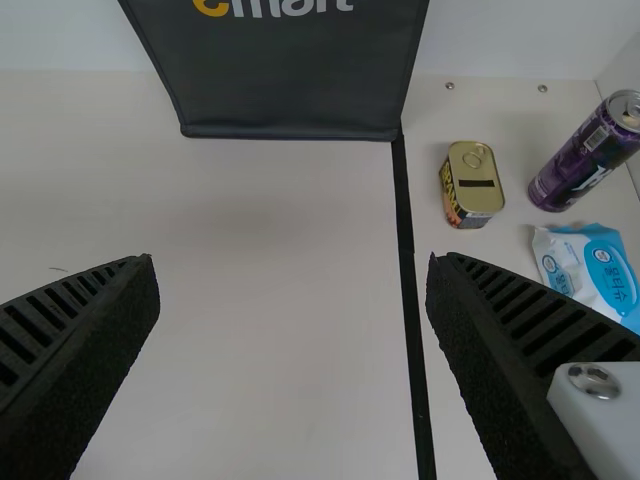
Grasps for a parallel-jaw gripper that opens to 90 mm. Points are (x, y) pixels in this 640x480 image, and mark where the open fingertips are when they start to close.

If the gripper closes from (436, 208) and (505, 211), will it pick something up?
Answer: Yes

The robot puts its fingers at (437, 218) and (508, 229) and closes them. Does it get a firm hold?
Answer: No

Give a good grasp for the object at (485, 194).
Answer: [[433, 195], [504, 215]]

